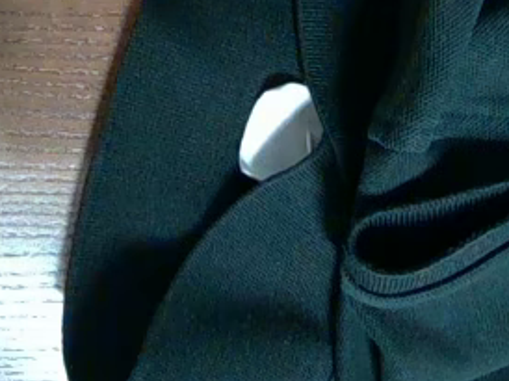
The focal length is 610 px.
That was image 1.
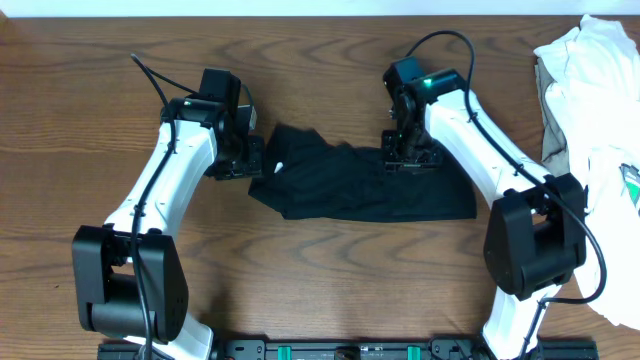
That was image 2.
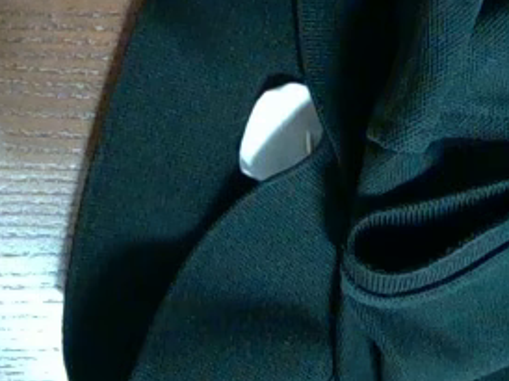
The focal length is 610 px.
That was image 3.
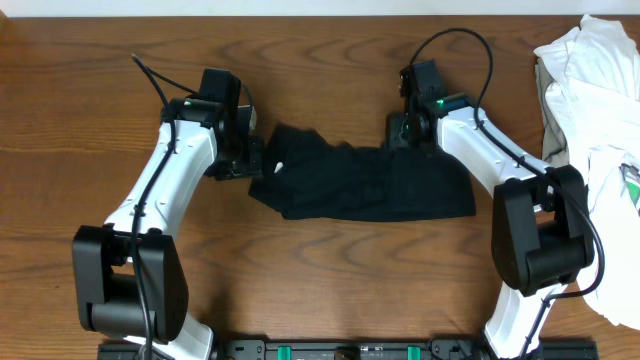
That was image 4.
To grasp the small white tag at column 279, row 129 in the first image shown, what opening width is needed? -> Approximately 0.024 m.
